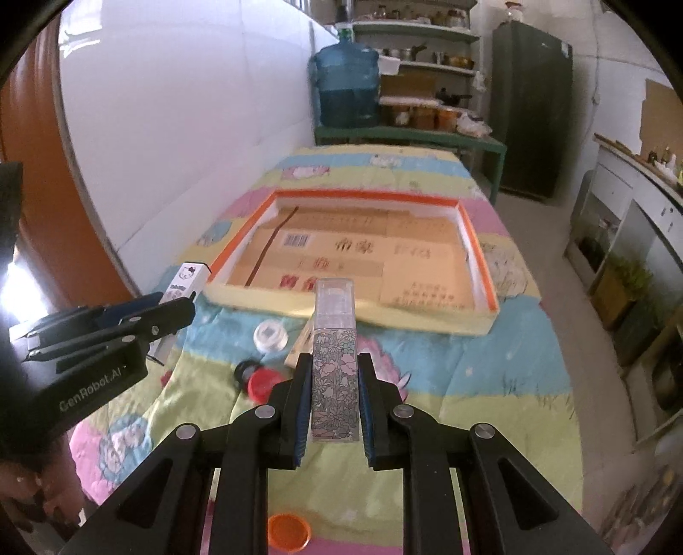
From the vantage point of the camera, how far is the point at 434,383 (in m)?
0.195

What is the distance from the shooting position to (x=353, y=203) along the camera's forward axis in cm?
39.3

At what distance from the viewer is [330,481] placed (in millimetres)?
146

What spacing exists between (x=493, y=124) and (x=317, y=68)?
1.518m

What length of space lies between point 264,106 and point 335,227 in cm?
45.5

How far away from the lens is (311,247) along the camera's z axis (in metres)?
0.325

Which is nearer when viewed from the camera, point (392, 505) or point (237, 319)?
point (392, 505)

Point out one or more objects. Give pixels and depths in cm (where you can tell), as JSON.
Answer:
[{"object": "clear floral-patterned box", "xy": [334, 354]}, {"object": "tray", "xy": [477, 265], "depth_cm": 26.3}, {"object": "orange cap", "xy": [289, 531]}, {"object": "white round cap", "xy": [269, 335], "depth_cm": 22.6}, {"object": "black cap", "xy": [244, 369], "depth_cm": 20.3}, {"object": "red cap", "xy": [262, 384], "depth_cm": 18.6}]

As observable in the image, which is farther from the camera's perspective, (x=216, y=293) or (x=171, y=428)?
(x=216, y=293)

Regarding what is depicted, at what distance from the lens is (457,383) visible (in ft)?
0.631

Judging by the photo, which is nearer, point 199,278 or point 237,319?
point 199,278

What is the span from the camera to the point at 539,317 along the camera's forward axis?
22.9 centimetres

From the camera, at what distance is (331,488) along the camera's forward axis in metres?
0.143

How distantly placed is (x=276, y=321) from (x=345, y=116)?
3.297ft

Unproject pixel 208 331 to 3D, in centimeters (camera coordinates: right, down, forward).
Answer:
(-13.1, 4.0, 24.4)

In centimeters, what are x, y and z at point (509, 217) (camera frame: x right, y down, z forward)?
(112.9, -49.2, 140.2)

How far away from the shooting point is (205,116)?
0.343 metres

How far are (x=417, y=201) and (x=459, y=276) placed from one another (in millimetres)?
151
